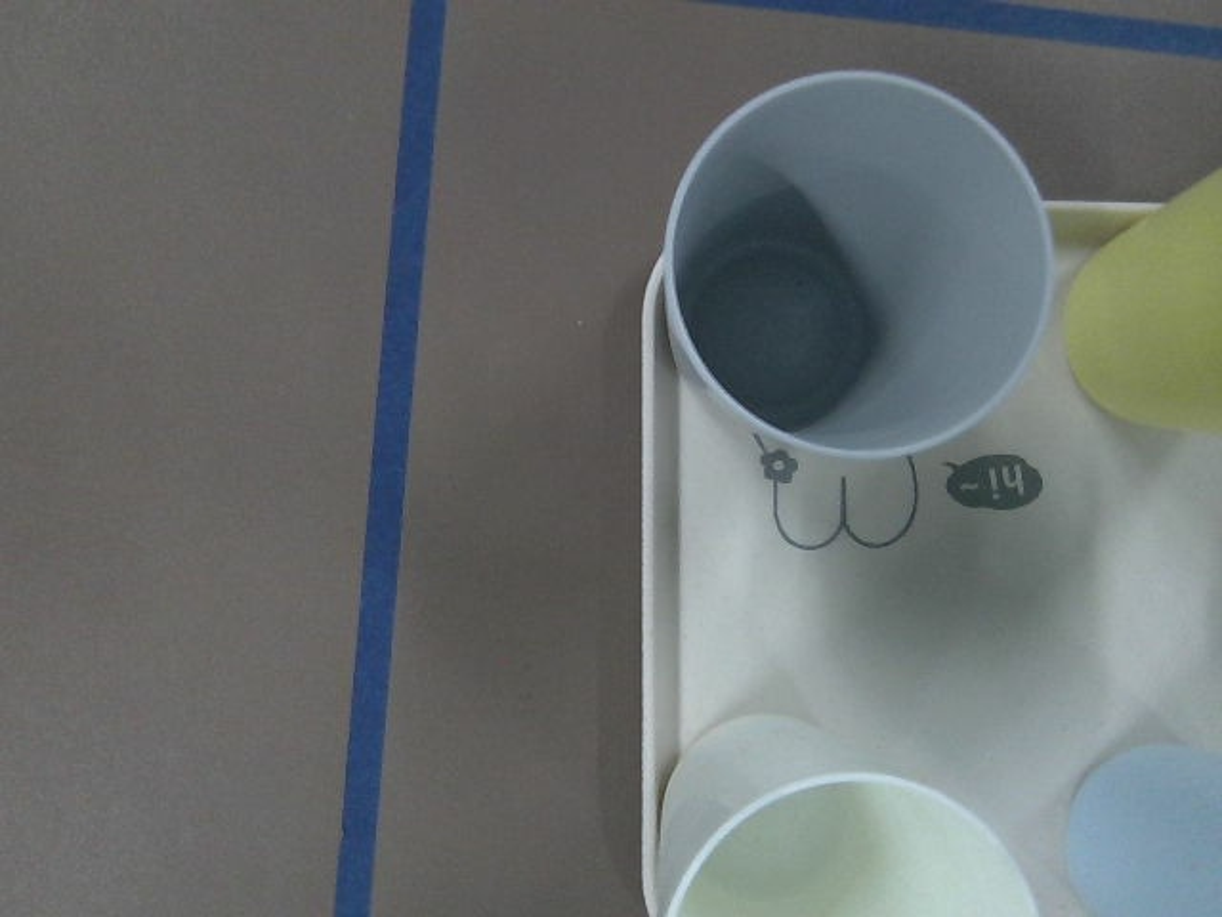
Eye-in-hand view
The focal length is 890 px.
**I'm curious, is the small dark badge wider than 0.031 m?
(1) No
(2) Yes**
1

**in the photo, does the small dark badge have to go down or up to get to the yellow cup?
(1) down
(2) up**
2

